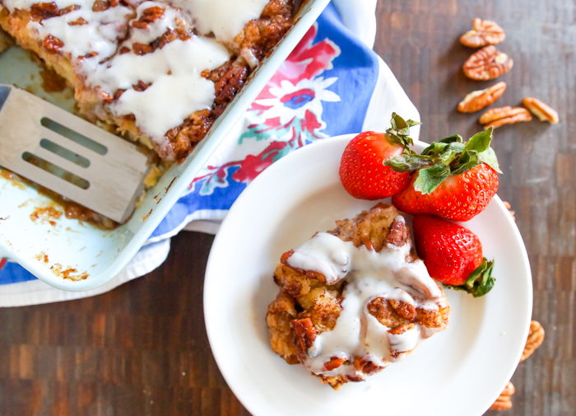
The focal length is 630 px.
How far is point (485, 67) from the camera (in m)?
0.35
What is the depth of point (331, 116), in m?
0.33
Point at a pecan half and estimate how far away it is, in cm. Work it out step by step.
Location: (504, 116)
Edges: (480, 119), (529, 113)
Span in the image = sqrt((529 - 480)^2 + (119 - 113)^2) = 49 px
Actual span ≈ 2.8 cm
Distance from the camera = focal length * actual span / span in the image = 630 * 2.8 / 49 = 36.0 cm
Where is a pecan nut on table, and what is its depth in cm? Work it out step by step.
Location: (487, 64)
Edges: (462, 68), (511, 59)
Span in the image = sqrt((511 - 462)^2 + (68 - 59)^2) = 50 px
Actual span ≈ 2.8 cm
Distance from the camera = focal length * actual span / span in the image = 630 * 2.8 / 50 = 35.3 cm
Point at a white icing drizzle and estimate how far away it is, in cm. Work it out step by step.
Location: (360, 295)
Edges: (361, 245), (361, 376)
Span in the image = 376 - 245 = 131 px
Actual span ≈ 5.9 cm
Distance from the camera = focal length * actual span / span in the image = 630 * 5.9 / 131 = 28.4 cm
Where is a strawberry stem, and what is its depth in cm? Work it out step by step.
Location: (445, 160)
Edges: (392, 170), (491, 148)
Span in the image = sqrt((491 - 392)^2 + (170 - 148)^2) = 101 px
Actual span ≈ 4.4 cm
Distance from the camera = focal length * actual span / span in the image = 630 * 4.4 / 101 = 27.4 cm
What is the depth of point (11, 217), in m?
0.31
